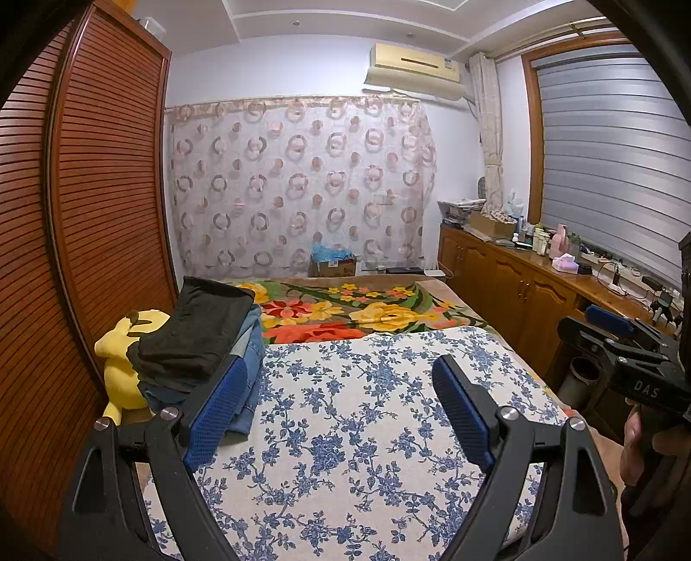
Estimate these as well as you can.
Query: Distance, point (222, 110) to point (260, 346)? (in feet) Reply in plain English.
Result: Best guess: 6.7ft.
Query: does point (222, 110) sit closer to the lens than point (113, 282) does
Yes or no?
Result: no
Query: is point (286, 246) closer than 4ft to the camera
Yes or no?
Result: no
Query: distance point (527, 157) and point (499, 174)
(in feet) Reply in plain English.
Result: About 1.0ft, straight-line.
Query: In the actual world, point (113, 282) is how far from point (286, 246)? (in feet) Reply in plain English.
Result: It comes to 4.8ft.
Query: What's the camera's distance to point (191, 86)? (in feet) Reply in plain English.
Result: Depth: 4.7ft.
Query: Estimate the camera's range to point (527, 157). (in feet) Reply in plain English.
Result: Somewhere near 4.7ft.
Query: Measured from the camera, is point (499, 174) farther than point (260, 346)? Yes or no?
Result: yes
